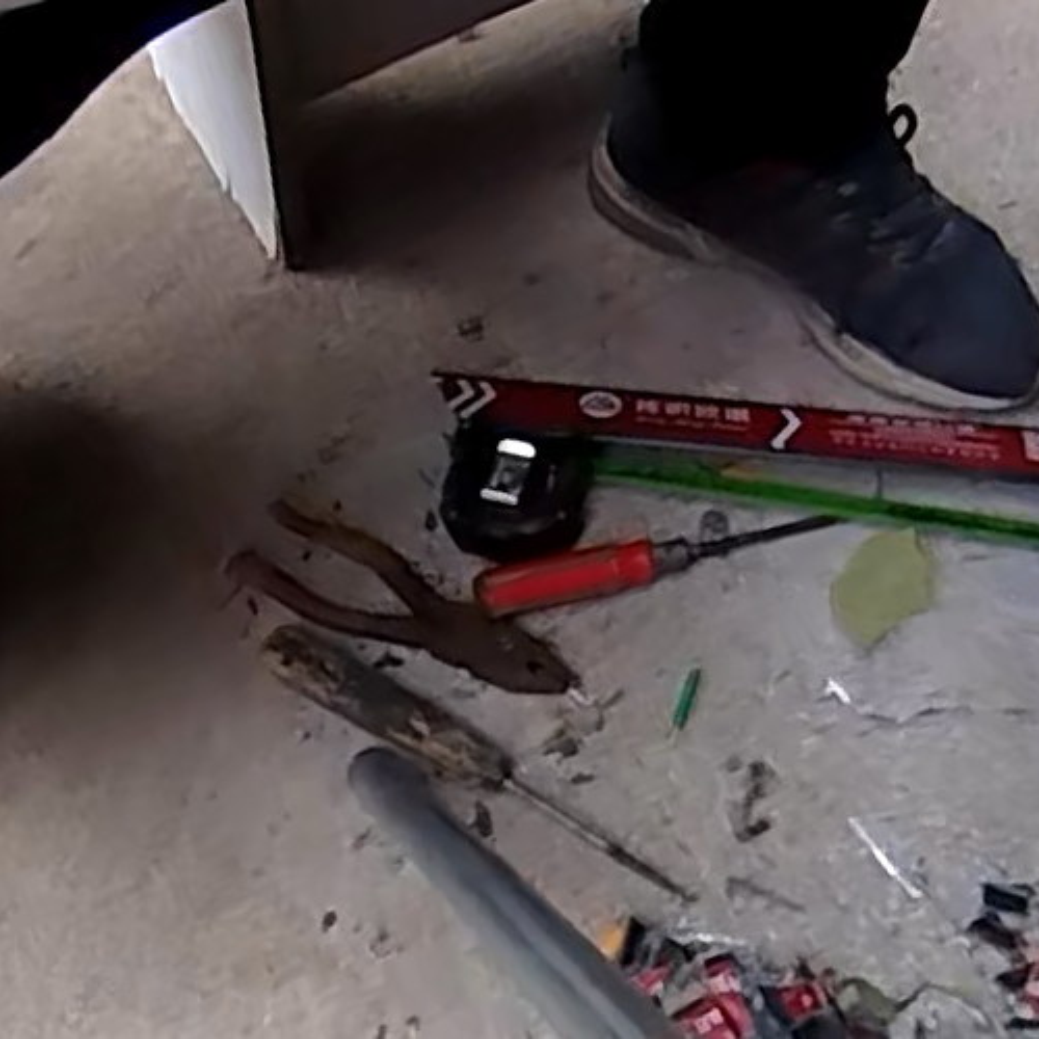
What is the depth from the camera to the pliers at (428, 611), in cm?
63.3
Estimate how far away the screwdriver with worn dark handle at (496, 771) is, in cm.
59.0
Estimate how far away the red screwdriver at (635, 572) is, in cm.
63.8
